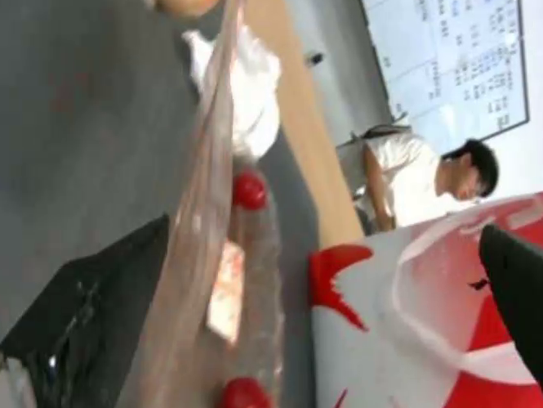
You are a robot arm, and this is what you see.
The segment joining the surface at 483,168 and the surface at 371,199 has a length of fifty-eight centimetres.
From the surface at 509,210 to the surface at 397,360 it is fourteen centimetres.
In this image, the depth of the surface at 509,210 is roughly thirty-five centimetres.
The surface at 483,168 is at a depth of one hundred ninety-eight centimetres.
